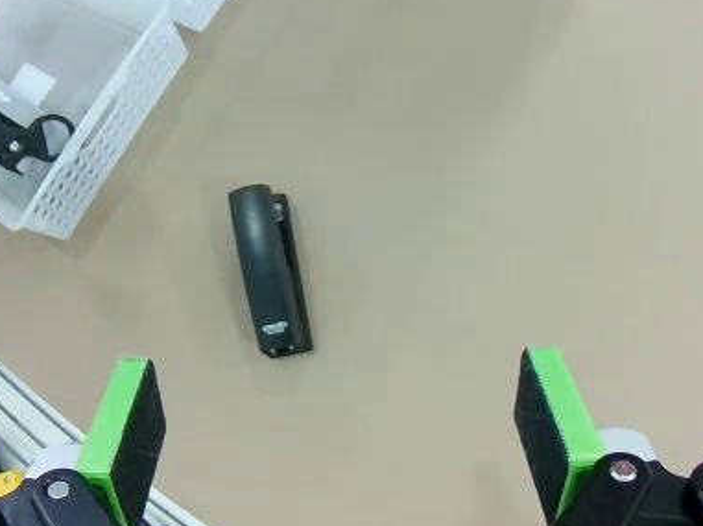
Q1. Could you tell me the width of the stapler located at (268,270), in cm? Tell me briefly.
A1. The stapler located at (268,270) has a width of 3.9 cm.

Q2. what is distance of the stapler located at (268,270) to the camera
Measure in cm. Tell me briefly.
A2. The camera sees the stapler located at (268,270) at a depth of 43.9 cm.

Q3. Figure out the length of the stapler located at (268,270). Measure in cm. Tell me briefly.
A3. The physical length of the stapler located at (268,270) comes to roughly 11.5 cm.

